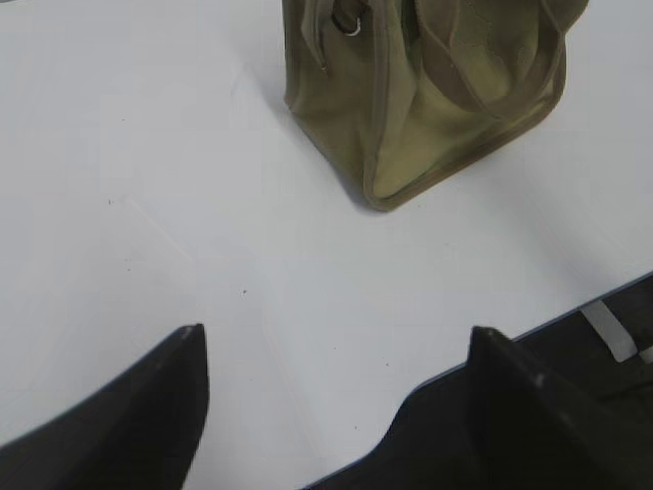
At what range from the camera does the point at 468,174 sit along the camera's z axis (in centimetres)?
45.1

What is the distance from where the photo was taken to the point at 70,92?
49.5 centimetres

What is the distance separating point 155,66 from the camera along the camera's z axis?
0.522 meters

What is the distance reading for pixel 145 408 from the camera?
0.085 m

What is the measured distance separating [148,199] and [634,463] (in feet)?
1.334

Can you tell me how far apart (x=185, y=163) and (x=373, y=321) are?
0.219 metres

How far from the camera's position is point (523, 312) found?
1.233ft

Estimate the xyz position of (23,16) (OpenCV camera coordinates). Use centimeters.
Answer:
(-34.0, -23.8, 56.0)

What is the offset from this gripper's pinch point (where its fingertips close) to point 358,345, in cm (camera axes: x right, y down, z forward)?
(1.8, 4.8, 23.4)

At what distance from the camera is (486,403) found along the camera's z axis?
4.16 inches

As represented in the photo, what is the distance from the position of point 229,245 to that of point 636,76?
18.17 inches

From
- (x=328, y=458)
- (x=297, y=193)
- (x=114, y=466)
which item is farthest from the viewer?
(x=297, y=193)

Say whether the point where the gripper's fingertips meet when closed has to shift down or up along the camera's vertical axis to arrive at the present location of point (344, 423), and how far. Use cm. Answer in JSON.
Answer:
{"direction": "down", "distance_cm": 9.2}

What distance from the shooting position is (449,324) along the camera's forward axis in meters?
0.367

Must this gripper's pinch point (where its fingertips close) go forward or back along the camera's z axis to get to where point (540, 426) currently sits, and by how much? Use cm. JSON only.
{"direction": "back", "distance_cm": 3.8}

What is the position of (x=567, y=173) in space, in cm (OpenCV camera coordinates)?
(21.5, -5.2, 45.6)

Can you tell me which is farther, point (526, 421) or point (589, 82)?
point (589, 82)

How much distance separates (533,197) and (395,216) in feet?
0.408

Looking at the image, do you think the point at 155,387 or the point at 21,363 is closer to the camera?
the point at 155,387

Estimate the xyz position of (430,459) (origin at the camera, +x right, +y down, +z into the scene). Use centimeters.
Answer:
(6.3, 14.4, 31.8)

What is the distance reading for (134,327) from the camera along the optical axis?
13.89 inches

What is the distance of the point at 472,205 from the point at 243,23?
0.333 meters

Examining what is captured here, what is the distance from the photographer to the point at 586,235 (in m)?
0.417

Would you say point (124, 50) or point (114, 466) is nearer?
point (114, 466)

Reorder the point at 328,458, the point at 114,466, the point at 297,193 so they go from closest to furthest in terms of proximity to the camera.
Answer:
the point at 114,466, the point at 328,458, the point at 297,193

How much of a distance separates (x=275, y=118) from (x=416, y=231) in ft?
0.595

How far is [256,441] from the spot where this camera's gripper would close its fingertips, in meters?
0.224
